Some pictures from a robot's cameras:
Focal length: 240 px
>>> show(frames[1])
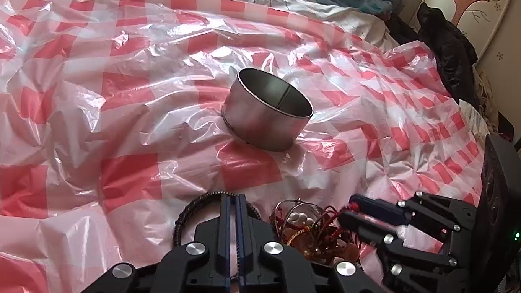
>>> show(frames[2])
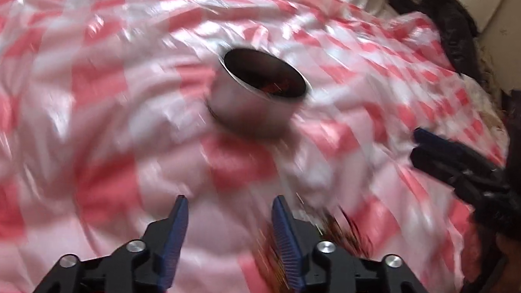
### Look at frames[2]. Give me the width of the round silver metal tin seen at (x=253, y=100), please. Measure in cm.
8.2

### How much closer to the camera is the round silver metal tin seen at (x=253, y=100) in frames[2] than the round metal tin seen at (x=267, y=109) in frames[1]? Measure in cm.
3.1

